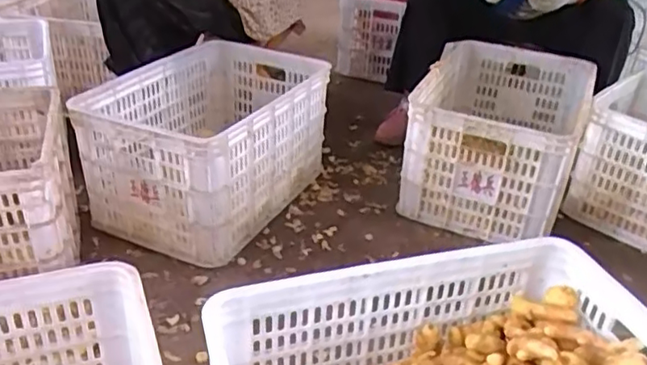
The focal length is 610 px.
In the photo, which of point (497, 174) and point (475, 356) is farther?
point (497, 174)

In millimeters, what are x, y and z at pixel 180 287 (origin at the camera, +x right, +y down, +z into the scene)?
(-272, 198, 1152)

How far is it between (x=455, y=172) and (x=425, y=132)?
11.1cm

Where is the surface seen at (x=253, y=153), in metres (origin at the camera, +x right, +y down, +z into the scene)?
(-0.140, -0.057, 1.215)

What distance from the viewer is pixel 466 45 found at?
1.677 meters

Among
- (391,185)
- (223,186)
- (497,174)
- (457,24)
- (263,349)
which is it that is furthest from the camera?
(457,24)

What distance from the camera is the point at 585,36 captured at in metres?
1.585

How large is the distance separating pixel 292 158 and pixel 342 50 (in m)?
0.885

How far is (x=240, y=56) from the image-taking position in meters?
1.548

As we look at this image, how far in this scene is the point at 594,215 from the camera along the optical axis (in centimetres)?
139.8

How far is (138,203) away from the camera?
1204mm

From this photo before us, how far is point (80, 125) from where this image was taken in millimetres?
1141

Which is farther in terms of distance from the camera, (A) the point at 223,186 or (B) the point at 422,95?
(B) the point at 422,95

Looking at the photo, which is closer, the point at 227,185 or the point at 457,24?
the point at 227,185

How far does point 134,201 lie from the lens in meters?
1.202

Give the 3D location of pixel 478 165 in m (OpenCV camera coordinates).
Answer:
(0.327, -0.037, 1.278)

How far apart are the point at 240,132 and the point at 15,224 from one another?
1.327ft

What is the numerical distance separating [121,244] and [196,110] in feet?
1.458

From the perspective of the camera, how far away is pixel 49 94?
1215 millimetres

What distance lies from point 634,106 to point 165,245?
121.8 cm

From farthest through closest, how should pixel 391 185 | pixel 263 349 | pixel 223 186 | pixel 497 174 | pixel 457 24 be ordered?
pixel 457 24, pixel 391 185, pixel 497 174, pixel 223 186, pixel 263 349

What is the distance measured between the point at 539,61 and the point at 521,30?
11.1 cm

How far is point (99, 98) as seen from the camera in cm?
123.9
